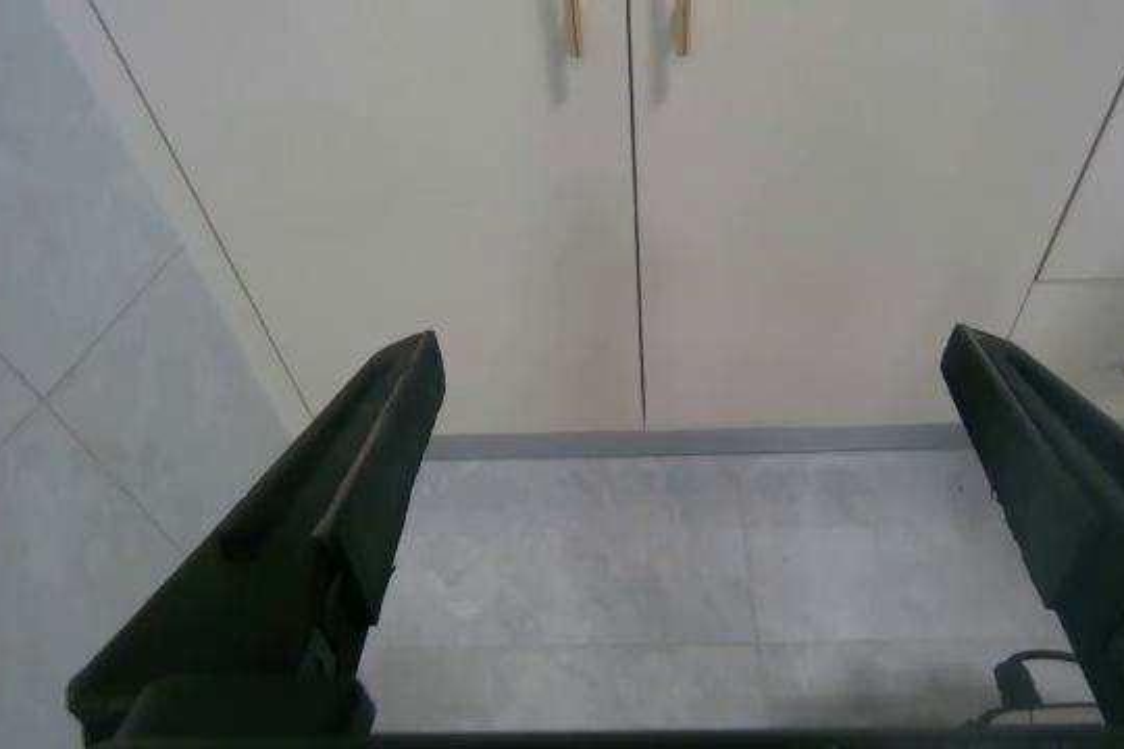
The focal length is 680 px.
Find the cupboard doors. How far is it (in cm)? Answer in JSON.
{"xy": [816, 188], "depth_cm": 64.9}
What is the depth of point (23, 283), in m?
0.509
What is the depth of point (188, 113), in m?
0.591
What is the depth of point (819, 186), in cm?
64.9
